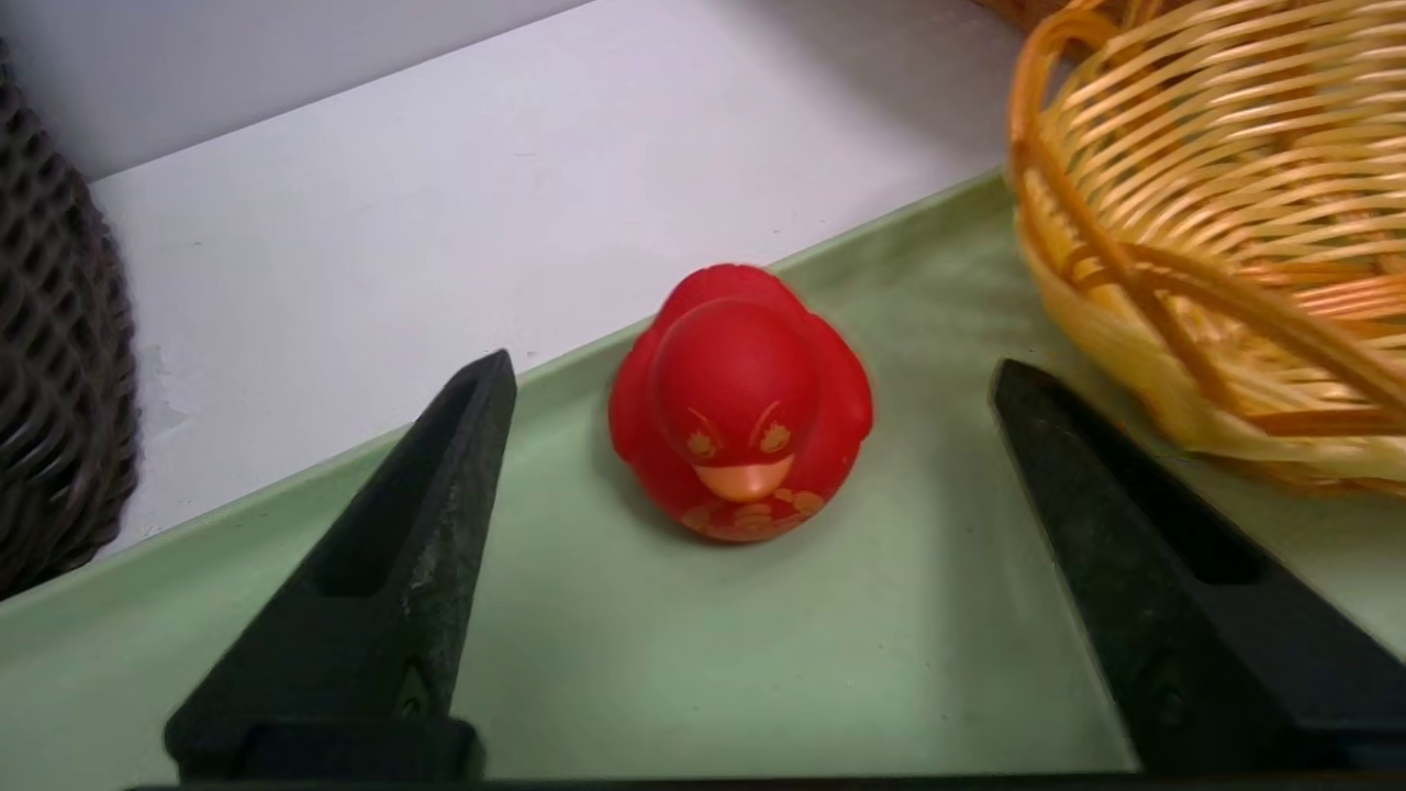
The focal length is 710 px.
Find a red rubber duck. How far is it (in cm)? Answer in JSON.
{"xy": [739, 397], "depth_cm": 10.4}
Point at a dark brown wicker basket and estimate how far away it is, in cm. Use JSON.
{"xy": [66, 311], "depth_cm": 14.9}
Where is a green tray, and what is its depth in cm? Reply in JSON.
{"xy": [861, 646], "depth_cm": 11.6}
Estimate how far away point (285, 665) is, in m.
0.07
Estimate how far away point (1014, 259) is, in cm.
15.9
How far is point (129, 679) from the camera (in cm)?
12.8
